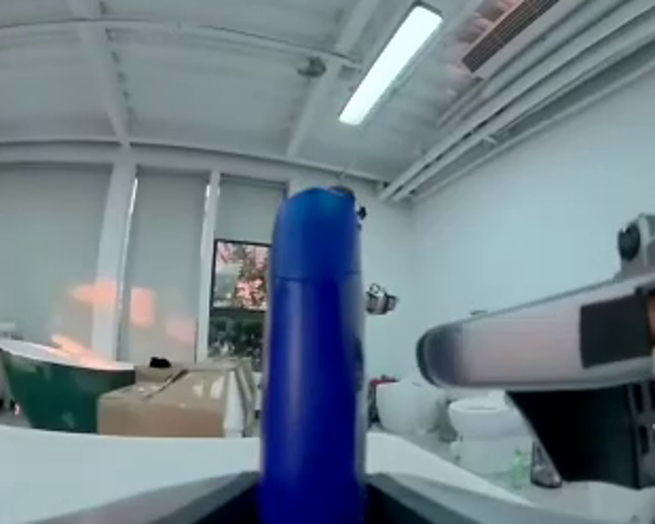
> closer to camera: the surface at 235,85 or the surface at 227,231?
a) the surface at 235,85
b) the surface at 227,231
a
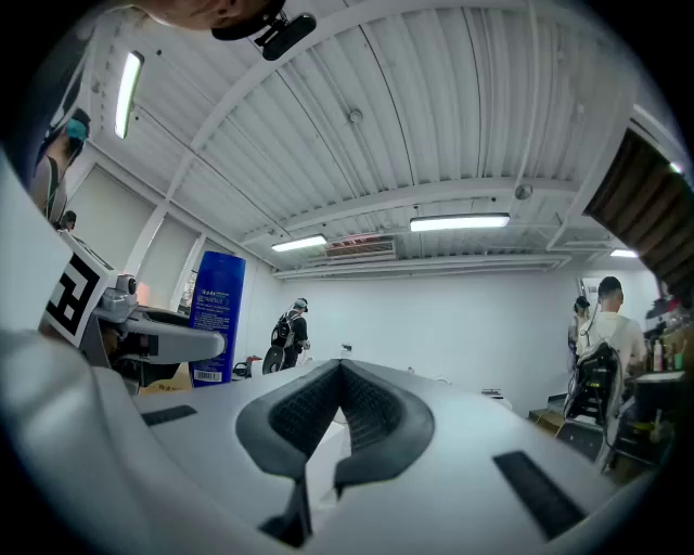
> closer to camera: the surface at 247,166 or the surface at 466,192?
a) the surface at 247,166
b) the surface at 466,192
b
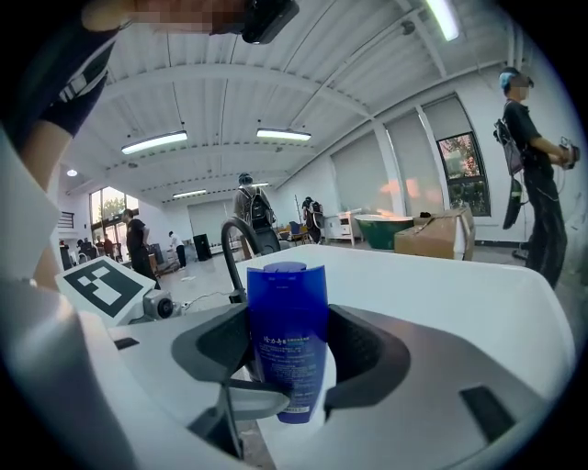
> closer to camera: the surface at 171,196 or the surface at 333,125?
a) the surface at 333,125
b) the surface at 171,196
a
